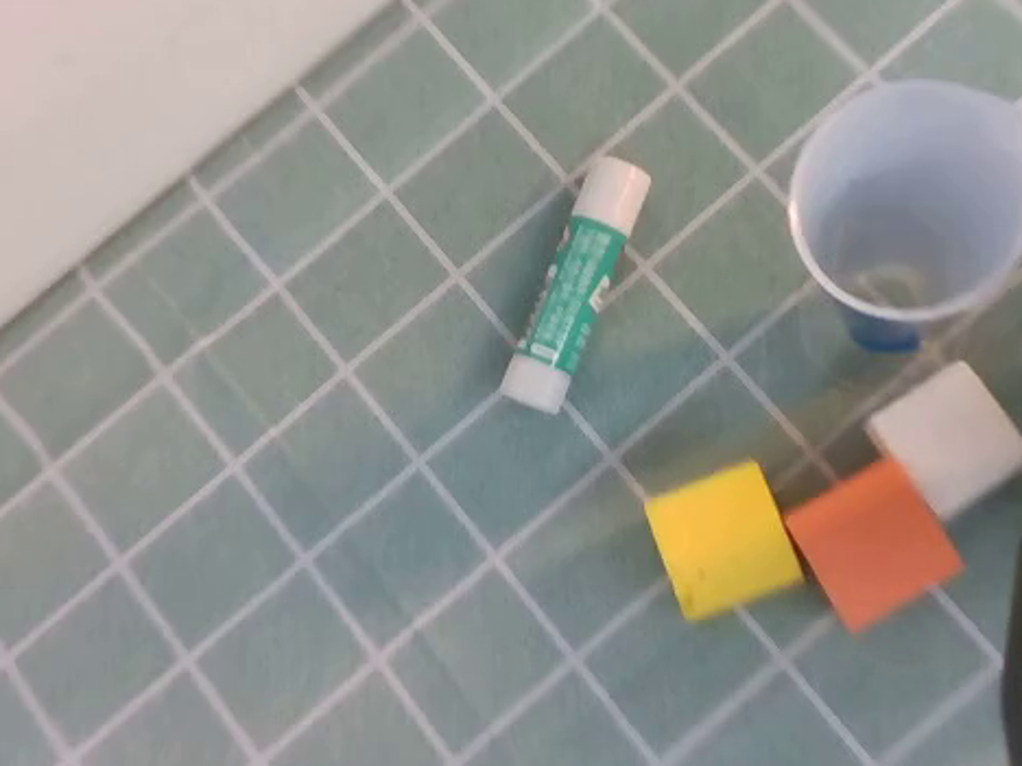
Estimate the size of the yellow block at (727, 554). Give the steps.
Actual size: about 3.5 cm
Edge pixels: (700, 480), (745, 601)
Size in the image = sqrt((745 - 700)^2 + (601 - 480)^2) = 129 px
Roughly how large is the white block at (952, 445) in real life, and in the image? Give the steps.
Actual size: about 3.4 cm
Edge pixels: (911, 390), (987, 492)
Size in the image = sqrt((987 - 911)^2 + (492 - 390)^2) = 127 px
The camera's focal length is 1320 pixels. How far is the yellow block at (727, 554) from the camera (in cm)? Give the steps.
Depth = focal length * actual size / size in the image = 1320 * 3.5 / 129 = 35.8 cm
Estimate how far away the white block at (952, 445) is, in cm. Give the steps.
Depth = focal length * actual size / size in the image = 1320 * 3.4 / 127 = 35.3 cm
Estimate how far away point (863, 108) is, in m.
0.300
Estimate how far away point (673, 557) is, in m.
0.370
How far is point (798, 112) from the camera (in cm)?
43.4
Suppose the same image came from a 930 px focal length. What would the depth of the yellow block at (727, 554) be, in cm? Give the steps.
Depth = focal length * actual size / size in the image = 930 * 3.5 / 129 = 25.2 cm
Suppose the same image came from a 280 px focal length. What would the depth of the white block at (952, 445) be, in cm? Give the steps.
Depth = focal length * actual size / size in the image = 280 * 3.4 / 127 = 7.5 cm
